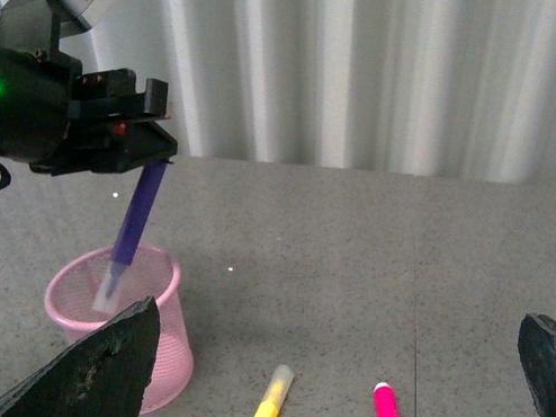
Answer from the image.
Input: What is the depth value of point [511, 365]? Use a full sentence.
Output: The depth of point [511, 365] is 0.349 meters.
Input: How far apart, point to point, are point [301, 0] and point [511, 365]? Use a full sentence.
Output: distance from point [301, 0] to point [511, 365] is roughly 0.519 meters
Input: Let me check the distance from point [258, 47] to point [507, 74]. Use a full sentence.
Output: distance from point [258, 47] to point [507, 74] is roughly 0.341 meters
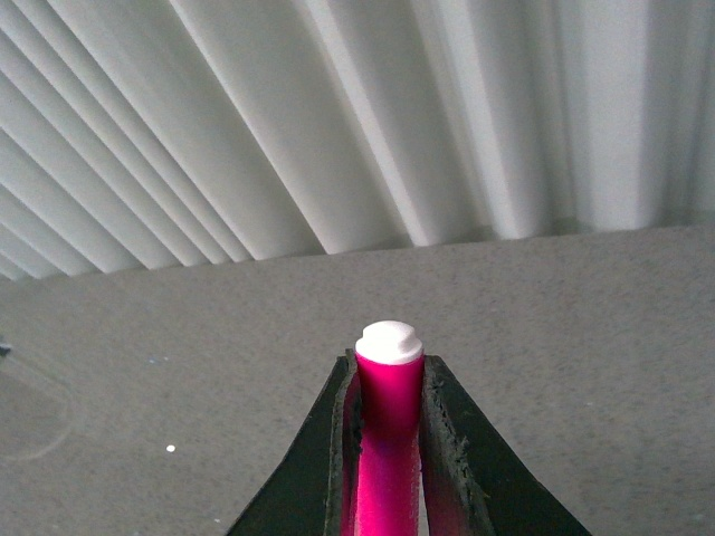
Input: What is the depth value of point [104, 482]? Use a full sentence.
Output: The depth of point [104, 482] is 0.518 meters.
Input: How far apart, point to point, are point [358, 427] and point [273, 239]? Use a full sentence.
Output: distance from point [358, 427] to point [273, 239] is roughly 0.616 meters
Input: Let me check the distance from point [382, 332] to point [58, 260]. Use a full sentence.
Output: distance from point [382, 332] to point [58, 260] is roughly 1.044 meters
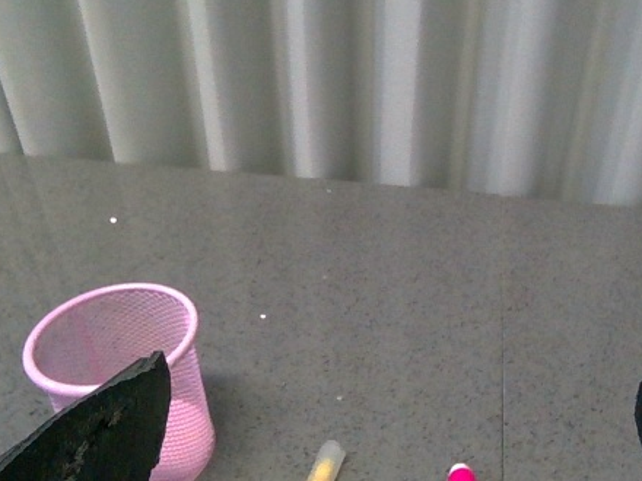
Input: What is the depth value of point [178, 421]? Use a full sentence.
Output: The depth of point [178, 421] is 0.319 meters.
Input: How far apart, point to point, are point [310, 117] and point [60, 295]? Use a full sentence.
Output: distance from point [310, 117] to point [60, 295] is roughly 0.332 meters
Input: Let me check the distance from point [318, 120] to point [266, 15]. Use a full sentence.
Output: distance from point [318, 120] to point [266, 15] is roughly 0.132 meters
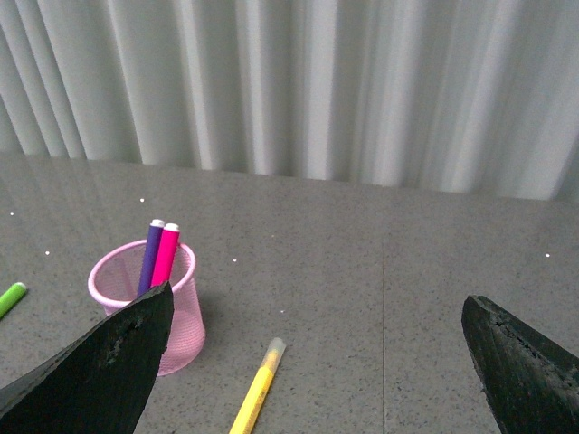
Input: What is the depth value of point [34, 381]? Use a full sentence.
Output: The depth of point [34, 381] is 0.065 meters.
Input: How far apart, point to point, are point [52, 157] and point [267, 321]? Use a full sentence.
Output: distance from point [52, 157] to point [267, 321] is roughly 0.672 meters
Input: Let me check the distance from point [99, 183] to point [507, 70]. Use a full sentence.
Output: distance from point [99, 183] to point [507, 70] is roughly 0.715 meters
